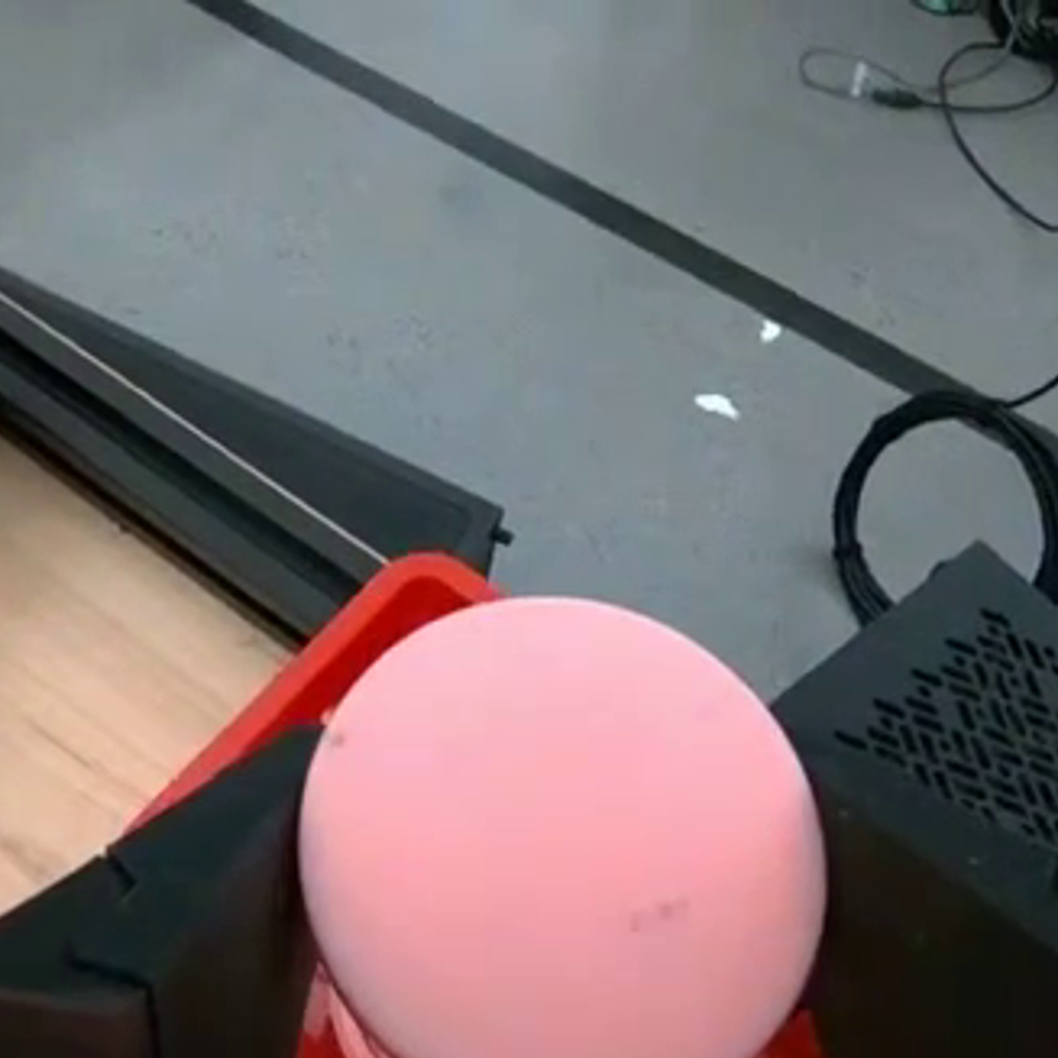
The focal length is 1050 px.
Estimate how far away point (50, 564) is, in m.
0.221
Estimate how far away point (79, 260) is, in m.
1.432
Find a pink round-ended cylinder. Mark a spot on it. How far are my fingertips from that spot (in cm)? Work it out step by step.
Where the fingertips would meet: pixel (541, 763), depth ≈ 10.9 cm
Pink round-ended cylinder: pixel (558, 836), depth ≈ 8.6 cm
Forward = object depth - fingertip depth = 8.6 - 10.9 = -2.3 cm
Right of the fingertips ≈ -0.1 cm
Down from the fingertips ≈ 0.2 cm
Straight-line distance = √(forward² + right² + down²) = √((-2.3)² + (-0.1)² + 0.2²) = 2.3 cm
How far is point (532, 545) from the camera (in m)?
1.256
